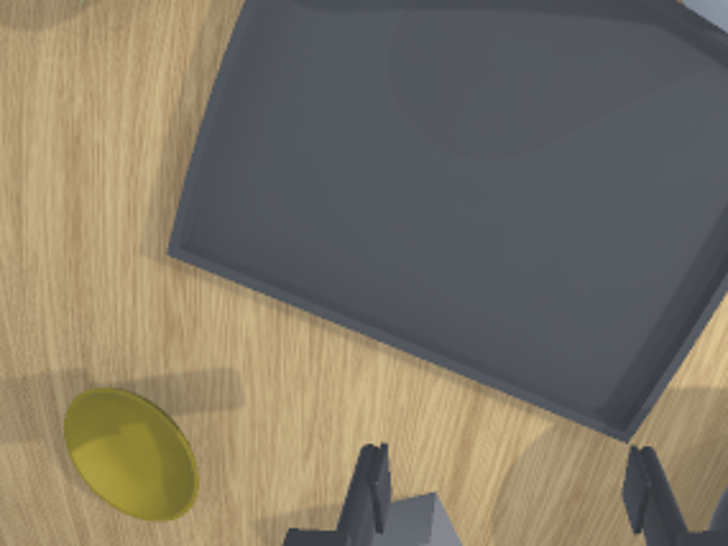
How far off is the tray @ <486, 146> from whoever took this picture, in cm? Answer in a sentence. In this image, the depth of the tray @ <486, 146> is roughly 24.7 centimetres.
Which one's further back, the spot at pixel <530, 437> or the spot at pixel <581, 105>? Answer in a sentence. From the camera's viewpoint, the farther of the spot at pixel <530, 437> and the spot at pixel <581, 105> is the spot at pixel <530, 437>.
Estimate the camera's range to the spot at pixel <203, 26>. Report lengths in cm. Answer in a sentence. From the viewpoint of this photo, the spot at pixel <203, 26> is 25.7 centimetres away.
Please tell me the depth of the spot at pixel <639, 340> as seen from the camera. Report lengths in cm. Answer in a sentence. Along the camera's viewing axis, the spot at pixel <639, 340> is 25.8 centimetres out.
